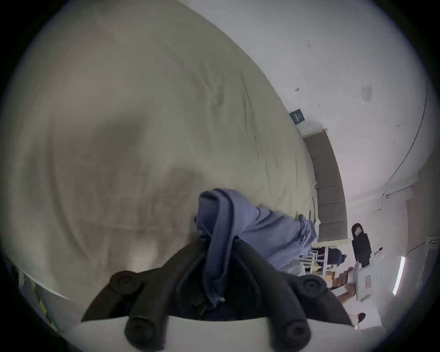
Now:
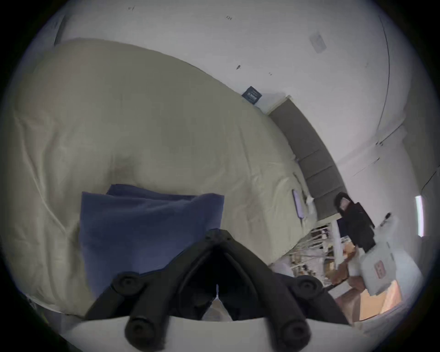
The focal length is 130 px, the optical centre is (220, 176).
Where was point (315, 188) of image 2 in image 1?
[323, 215]
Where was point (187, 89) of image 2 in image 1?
[270, 104]
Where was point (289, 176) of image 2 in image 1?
[309, 198]
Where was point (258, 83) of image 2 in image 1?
[306, 108]
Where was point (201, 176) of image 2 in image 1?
[284, 185]
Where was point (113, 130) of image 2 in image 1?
[252, 130]
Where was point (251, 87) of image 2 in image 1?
[299, 110]
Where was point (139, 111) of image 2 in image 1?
[259, 119]
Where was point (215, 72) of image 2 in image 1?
[276, 87]
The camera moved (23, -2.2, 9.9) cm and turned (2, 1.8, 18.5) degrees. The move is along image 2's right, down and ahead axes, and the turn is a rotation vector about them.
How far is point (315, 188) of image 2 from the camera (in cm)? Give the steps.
Same point in image 1: (323, 215)
Lens distortion: too large to triangulate
Depth ≈ 79.3 cm
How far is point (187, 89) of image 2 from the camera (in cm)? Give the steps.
Same point in image 1: (270, 104)
Lens distortion: too large to triangulate
Depth ≈ 42.9 cm
